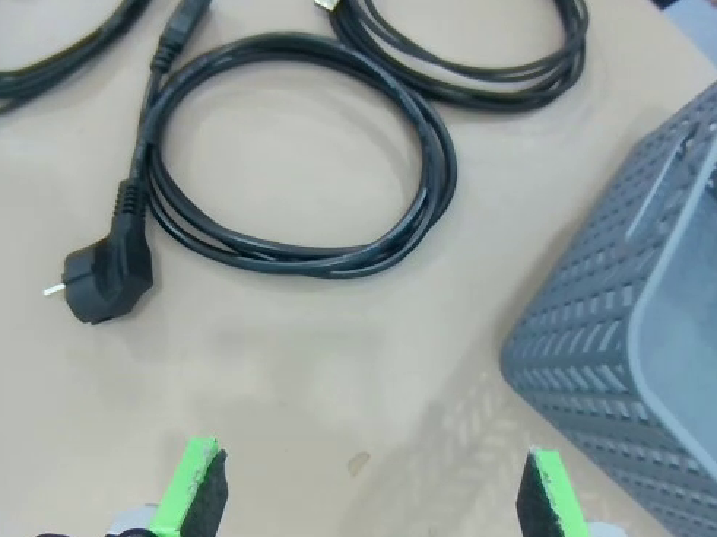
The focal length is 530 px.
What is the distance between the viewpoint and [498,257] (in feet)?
0.92

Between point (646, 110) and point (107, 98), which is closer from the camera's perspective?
point (107, 98)

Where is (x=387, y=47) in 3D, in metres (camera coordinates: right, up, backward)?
(0.017, 0.131, -0.297)

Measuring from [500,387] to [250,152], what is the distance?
0.18 metres

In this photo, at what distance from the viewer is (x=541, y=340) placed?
0.743ft

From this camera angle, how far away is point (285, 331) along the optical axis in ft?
0.84

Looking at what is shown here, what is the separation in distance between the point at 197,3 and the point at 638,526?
1.303 ft

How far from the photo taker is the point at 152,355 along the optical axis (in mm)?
245

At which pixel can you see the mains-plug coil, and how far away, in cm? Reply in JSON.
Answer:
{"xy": [301, 259], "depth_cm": 25.7}

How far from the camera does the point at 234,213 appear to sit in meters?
0.26

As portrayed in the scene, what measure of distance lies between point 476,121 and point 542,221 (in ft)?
0.22

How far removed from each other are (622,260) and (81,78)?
295 millimetres

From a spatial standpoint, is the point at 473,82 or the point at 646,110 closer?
the point at 473,82

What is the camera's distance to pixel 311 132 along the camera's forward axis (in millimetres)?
278

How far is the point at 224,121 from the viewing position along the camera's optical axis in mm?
273

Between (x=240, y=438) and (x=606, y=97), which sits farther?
(x=606, y=97)

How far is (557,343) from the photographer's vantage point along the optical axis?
208 millimetres

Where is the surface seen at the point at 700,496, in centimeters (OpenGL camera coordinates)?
(14.9, -9.6, -18.2)
